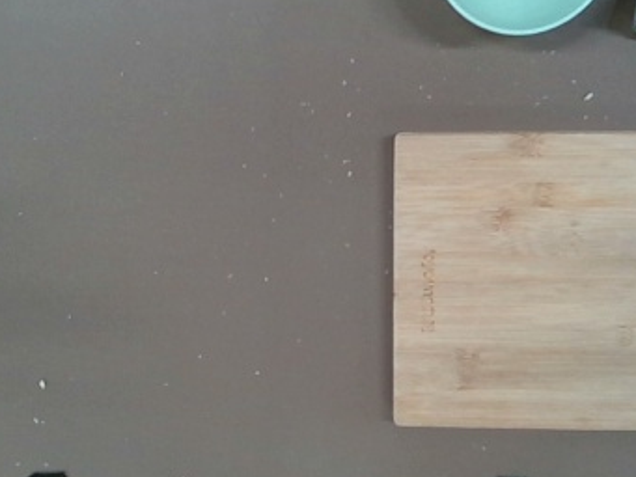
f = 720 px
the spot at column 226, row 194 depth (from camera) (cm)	56.6
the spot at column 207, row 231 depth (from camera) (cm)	57.5
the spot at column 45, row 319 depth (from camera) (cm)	60.9
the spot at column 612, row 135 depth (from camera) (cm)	51.2
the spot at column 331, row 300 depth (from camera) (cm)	58.0
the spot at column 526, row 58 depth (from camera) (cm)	51.7
